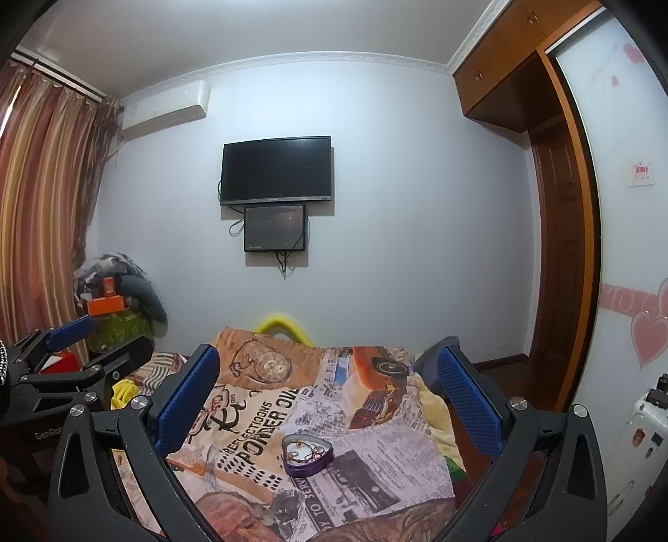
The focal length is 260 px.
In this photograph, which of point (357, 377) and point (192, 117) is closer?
point (357, 377)

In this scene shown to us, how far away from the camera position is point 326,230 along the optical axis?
163.3 cm

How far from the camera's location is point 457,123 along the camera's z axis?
5.078 ft

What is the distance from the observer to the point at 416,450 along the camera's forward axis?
40.5cm

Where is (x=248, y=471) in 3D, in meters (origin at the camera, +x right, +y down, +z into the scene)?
(-0.139, 0.353, 0.349)

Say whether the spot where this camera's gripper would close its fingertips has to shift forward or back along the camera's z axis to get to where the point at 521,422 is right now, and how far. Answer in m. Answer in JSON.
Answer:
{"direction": "back", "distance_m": 0.074}

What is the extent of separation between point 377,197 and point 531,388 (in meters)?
1.823

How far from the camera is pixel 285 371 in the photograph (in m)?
0.825

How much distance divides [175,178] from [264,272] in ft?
3.316

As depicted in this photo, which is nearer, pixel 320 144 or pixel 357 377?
pixel 357 377

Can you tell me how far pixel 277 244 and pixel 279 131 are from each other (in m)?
0.809

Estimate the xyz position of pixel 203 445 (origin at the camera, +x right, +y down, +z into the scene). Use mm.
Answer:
(-237, 331, 379)

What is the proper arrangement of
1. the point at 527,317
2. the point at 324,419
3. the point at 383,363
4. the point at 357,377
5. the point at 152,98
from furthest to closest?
the point at 527,317, the point at 152,98, the point at 383,363, the point at 357,377, the point at 324,419

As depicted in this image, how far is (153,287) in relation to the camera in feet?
5.444

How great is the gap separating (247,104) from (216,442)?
1.999m

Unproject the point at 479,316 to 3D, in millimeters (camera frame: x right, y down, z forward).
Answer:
(1169, 314, 1700)

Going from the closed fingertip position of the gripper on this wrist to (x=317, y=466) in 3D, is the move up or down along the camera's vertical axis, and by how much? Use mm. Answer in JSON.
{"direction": "down", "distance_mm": 311}

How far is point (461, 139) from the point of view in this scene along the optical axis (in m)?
1.561

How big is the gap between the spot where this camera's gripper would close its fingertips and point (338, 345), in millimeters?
1642

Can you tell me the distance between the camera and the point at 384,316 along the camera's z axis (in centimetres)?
169.0

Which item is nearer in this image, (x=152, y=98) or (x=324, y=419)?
(x=324, y=419)

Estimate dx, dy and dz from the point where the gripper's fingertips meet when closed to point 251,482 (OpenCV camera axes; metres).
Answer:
(-0.127, 0.313, 0.187)

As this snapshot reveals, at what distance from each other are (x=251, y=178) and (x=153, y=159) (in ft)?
3.131

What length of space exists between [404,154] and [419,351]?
4.583ft

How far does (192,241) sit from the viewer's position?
1638 mm

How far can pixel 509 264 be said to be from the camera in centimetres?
165.6

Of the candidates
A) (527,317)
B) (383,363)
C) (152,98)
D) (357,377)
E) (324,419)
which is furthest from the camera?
(527,317)
